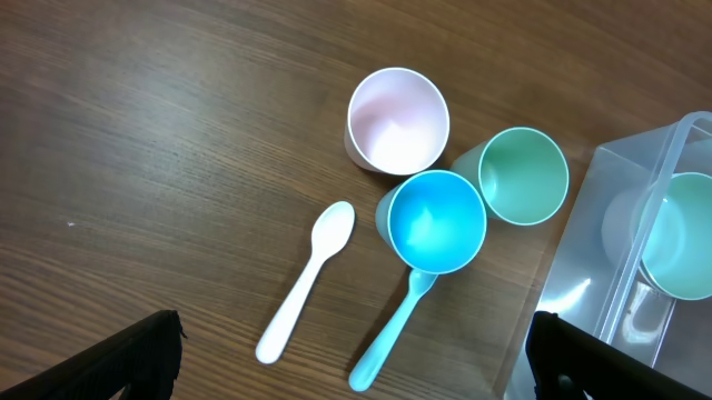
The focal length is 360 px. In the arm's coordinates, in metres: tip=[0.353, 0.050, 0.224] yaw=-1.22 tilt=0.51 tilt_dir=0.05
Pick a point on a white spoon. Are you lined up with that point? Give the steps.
White spoon: pixel (332, 229)
Spot straight below the gripper: (312, 246)
Error right in the image ≈ 0.017 m
Error up in the image ≈ 0.015 m
Image right, in the arm's axes = (cos(yaw), sin(yaw)) = (cos(-1.22), sin(-1.22)) = (0.344, -0.939)
Image up, in the arm's axes = (-sin(yaw), cos(yaw)) = (0.939, 0.344)
Move = error right × image right + error up × image up = 0.017 × (0.344, -0.939) + 0.015 × (0.939, 0.344) = (0.020, -0.011) m
Target = tip + move = (0.353, 0.050) + (0.020, -0.011) = (0.373, 0.039) m
Distance to move = √(0.020² + (-0.011)²) = 0.023 m
Lined up (within 0.02 m)? 0.023 ≥ 0.02, so no
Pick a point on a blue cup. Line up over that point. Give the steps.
Blue cup: pixel (431, 215)
Spot straight below the gripper: (312, 246)
Error right in the image ≈ 0.108 m
Error up in the image ≈ 0.028 m
Image right, in the arm's axes = (cos(yaw), sin(yaw)) = (cos(-1.22), sin(-1.22)) = (0.344, -0.939)
Image up, in the arm's axes = (-sin(yaw), cos(yaw)) = (0.939, 0.344)
Move = error right × image right + error up × image up = 0.108 × (0.344, -0.939) + 0.028 × (0.939, 0.344) = (0.063, -0.092) m
Target = tip + move = (0.353, 0.050) + (0.063, -0.092) = (0.416, -0.042) m
Distance to move = √(0.063² + (-0.092)²) = 0.112 m
Lined up before moving (within 0.02 m)? 0.112 ≥ 0.02, so no
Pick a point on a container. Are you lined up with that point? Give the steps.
Container: pixel (599, 293)
Spot straight below the gripper: (312, 246)
Error right in the image ≈ 0.231 m
Error up in the image ≈ -0.035 m
Image right, in the arm's axes = (cos(yaw), sin(yaw)) = (cos(-1.22), sin(-1.22)) = (0.344, -0.939)
Image up, in the arm's axes = (-sin(yaw), cos(yaw)) = (0.939, 0.344)
Move = error right × image right + error up × image up = 0.231 × (0.344, -0.939) + (-0.035) × (0.939, 0.344) = (0.047, -0.229) m
Target = tip + move = (0.353, 0.050) + (0.047, -0.229) = (0.400, -0.179) m
Distance to move = √(0.047² + (-0.229)²) = 0.234 m
Lined up (within 0.02 m)? 0.234 ≥ 0.02, so no
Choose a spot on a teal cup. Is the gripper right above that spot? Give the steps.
Teal cup: pixel (675, 268)
Spot straight below the gripper: (312, 246)
Error right in the image ≈ 0.371 m
Error up in the image ≈ -0.025 m
Image right, in the arm's axes = (cos(yaw), sin(yaw)) = (cos(-1.22), sin(-1.22)) = (0.344, -0.939)
Image up, in the arm's axes = (-sin(yaw), cos(yaw)) = (0.939, 0.344)
Move = error right × image right + error up × image up = 0.371 × (0.344, -0.939) + (-0.025) × (0.939, 0.344) = (0.104, -0.357) m
Target = tip + move = (0.353, 0.050) + (0.104, -0.357) = (0.457, -0.307) m
Distance to move = √(0.104² + (-0.357)²) = 0.372 m
Lined up (within 0.02 m)? 0.372 ≥ 0.02, so no
